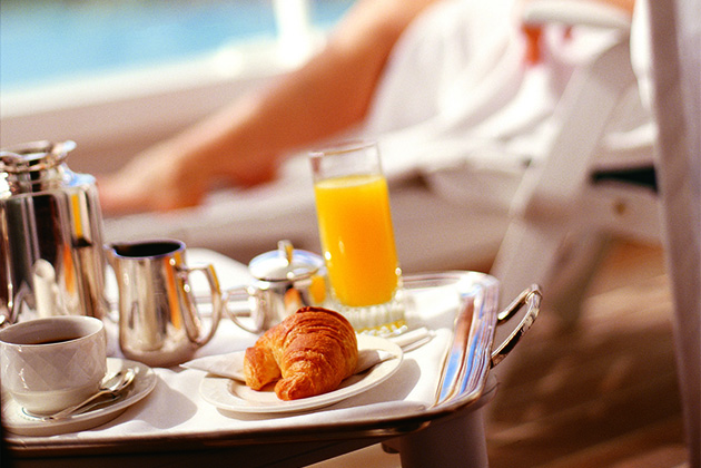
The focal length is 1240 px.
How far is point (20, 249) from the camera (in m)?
1.056
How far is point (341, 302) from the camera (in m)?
1.183
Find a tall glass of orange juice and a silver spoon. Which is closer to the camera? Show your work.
Tall glass of orange juice: pixel (357, 235), depth ≈ 120.4 cm
Silver spoon: pixel (102, 391), depth ≈ 94.6 cm
Compare the depths: 94.6 < 120.4
Closer: silver spoon
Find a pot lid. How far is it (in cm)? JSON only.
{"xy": [285, 264], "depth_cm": 112.1}
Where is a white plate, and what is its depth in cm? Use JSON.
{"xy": [270, 401], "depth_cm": 92.7}
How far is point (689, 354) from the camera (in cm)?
138.8
